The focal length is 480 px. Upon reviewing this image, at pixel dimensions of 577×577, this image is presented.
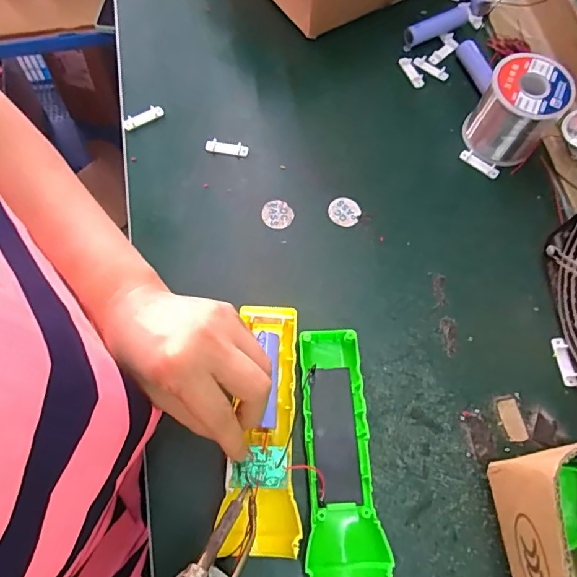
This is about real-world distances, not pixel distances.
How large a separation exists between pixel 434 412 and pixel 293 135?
0.872 feet

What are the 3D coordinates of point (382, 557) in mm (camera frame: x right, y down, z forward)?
(57, 164, 291)

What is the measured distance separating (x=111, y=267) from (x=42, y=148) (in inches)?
4.43

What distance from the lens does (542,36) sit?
477 mm

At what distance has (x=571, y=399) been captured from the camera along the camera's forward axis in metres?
0.355

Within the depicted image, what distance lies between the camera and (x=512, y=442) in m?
0.340

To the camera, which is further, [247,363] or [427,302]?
[427,302]

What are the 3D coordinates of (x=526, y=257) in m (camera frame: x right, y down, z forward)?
(0.196, -0.025, 0.393)

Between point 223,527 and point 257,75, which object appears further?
point 257,75

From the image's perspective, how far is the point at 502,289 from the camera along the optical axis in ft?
1.266

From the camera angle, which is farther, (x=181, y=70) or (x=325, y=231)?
(x=181, y=70)

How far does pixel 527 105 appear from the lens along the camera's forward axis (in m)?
0.378

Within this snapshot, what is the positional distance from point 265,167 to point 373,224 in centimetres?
10.7

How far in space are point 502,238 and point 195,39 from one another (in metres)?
0.357

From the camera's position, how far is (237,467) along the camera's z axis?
304mm

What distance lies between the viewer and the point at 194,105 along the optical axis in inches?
17.39

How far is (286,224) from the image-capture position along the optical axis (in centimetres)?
40.2

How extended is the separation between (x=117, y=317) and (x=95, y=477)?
9.2cm

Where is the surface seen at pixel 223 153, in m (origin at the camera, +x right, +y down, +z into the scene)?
(-0.058, -0.121, 0.425)

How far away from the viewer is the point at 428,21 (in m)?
0.474

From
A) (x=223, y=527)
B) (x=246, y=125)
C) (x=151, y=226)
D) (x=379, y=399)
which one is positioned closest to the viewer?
(x=223, y=527)

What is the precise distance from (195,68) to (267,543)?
1.367 ft

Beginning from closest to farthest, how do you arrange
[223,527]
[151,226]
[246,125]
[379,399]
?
[223,527] → [379,399] → [151,226] → [246,125]
